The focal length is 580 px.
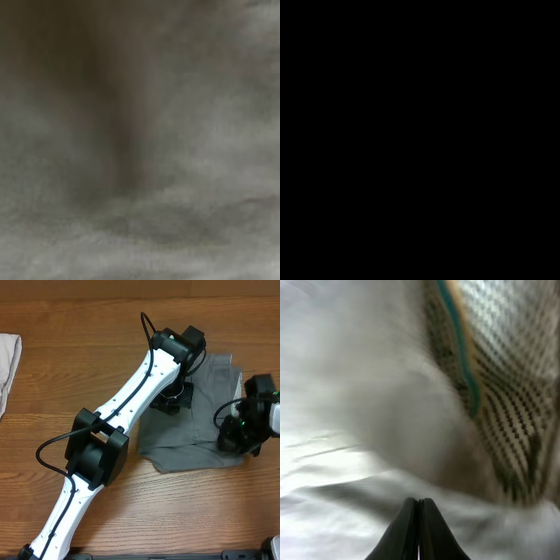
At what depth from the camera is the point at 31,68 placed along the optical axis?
12.8cm

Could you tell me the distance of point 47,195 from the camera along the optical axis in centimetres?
14.3

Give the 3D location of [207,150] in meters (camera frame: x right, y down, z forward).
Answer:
(0.016, 0.002, 0.140)

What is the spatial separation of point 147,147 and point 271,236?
0.145 feet

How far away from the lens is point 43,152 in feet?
0.452

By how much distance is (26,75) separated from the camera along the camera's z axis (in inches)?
5.07

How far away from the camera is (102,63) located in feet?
0.421

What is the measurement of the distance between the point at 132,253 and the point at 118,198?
1.8 centimetres

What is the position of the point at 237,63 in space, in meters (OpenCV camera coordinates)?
(0.022, -0.017, 0.130)

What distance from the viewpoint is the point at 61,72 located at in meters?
0.129

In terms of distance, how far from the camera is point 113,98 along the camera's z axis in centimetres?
13.2

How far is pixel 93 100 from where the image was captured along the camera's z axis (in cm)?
13.3

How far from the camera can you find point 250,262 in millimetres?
159

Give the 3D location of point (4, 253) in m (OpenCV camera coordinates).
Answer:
(-0.034, 0.029, 0.149)
